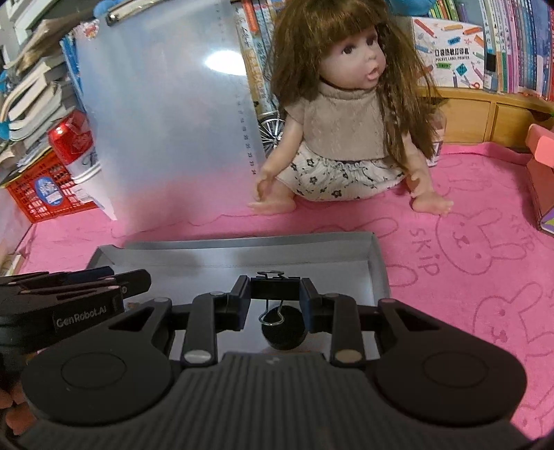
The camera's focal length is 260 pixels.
* **the black round cap at (284, 329) z-depth:** 18 centimetres
* **more remote of the black binder clip at (274, 289) and the doll at (342, 114):** the doll
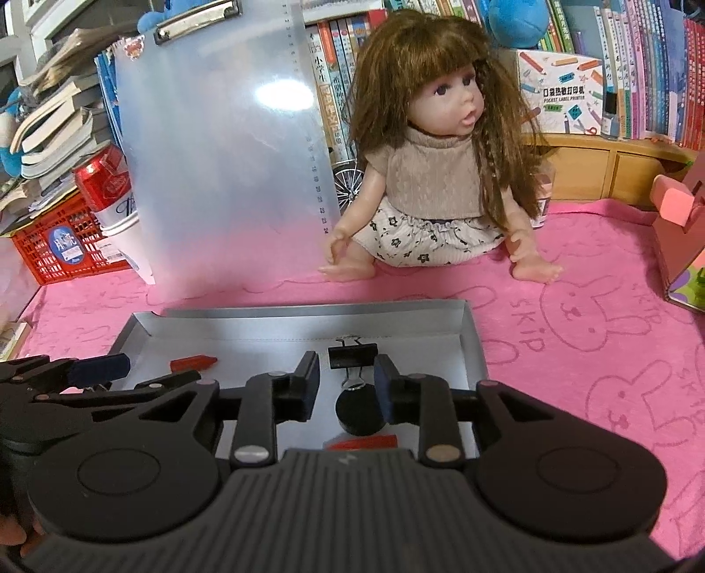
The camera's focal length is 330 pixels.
* **the black round cap at (360, 410) z-depth:** 20 centimetres
* **more remote of the doll at (434, 176) and the black binder clip at (353, 355):** the doll
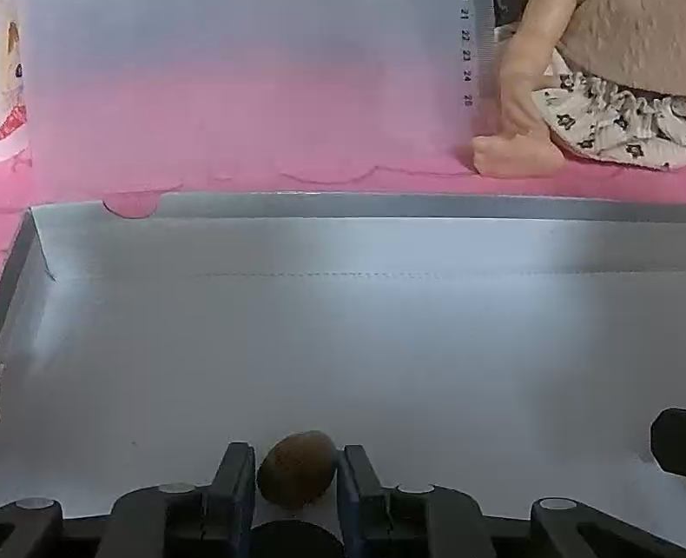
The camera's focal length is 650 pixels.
* **the brown nut at (297, 467) z-depth:** 16 centimetres
* **more remote of the grey open box at (391, 243) and the doll at (643, 0):** the doll
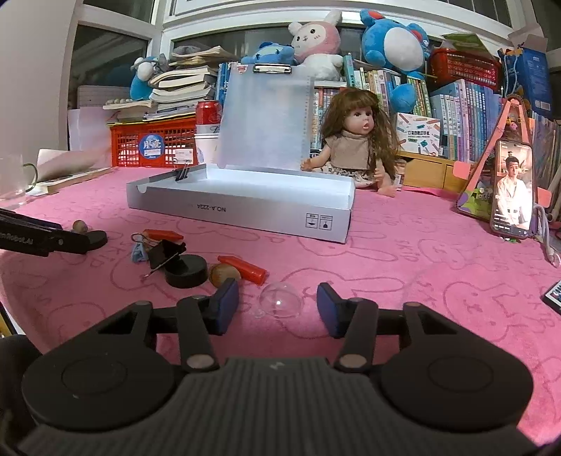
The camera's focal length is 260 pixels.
* **the black binder clip at (165, 251) z-depth:** 19 centimetres
* **more remote of pixel (169, 156) and the doll at (354, 147):** pixel (169, 156)
